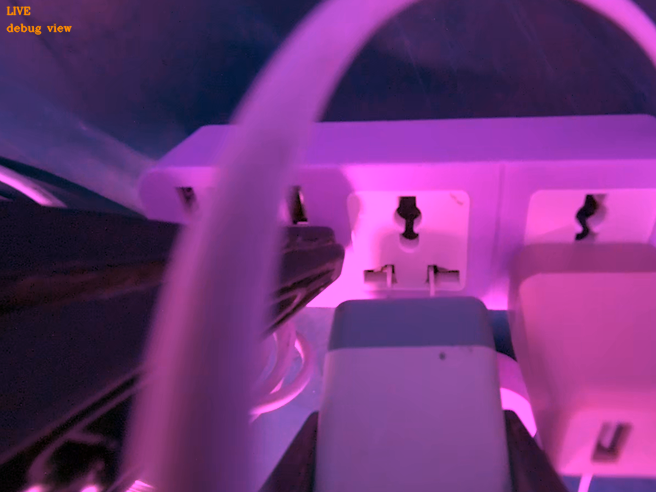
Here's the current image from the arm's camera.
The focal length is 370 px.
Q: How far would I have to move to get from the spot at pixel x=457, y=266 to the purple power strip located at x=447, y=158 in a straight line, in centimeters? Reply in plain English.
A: Straight-line distance, the spot at pixel x=457, y=266 to the purple power strip located at x=447, y=158: 3.2 centimeters.
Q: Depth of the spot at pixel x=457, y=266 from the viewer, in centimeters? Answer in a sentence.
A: From where the picture was taken, the spot at pixel x=457, y=266 is about 10.8 centimeters away.
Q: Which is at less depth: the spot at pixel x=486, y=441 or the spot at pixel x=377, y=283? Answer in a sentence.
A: Of the spot at pixel x=377, y=283 and the spot at pixel x=486, y=441, the one nearer the lens is the spot at pixel x=486, y=441.
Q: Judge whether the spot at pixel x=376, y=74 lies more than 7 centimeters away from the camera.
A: Yes
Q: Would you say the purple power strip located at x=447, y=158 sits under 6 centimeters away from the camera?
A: No
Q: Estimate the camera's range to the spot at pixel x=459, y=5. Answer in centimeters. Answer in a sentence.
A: The image puts the spot at pixel x=459, y=5 at a depth of 9.8 centimeters.
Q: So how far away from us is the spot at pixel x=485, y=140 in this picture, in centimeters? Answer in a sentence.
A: From the look of it, the spot at pixel x=485, y=140 is 9.8 centimeters from the camera.
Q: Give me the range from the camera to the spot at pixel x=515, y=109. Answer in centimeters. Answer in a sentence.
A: The distance from the camera to the spot at pixel x=515, y=109 is 10.7 centimeters.
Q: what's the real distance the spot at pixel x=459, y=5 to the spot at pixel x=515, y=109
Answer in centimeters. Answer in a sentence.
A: The spot at pixel x=459, y=5 and the spot at pixel x=515, y=109 sit about 3.4 centimeters from each other.
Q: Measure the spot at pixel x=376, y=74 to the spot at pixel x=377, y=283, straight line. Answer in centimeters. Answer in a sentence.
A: The actual distance between the spot at pixel x=376, y=74 and the spot at pixel x=377, y=283 is close to 6.1 centimeters.
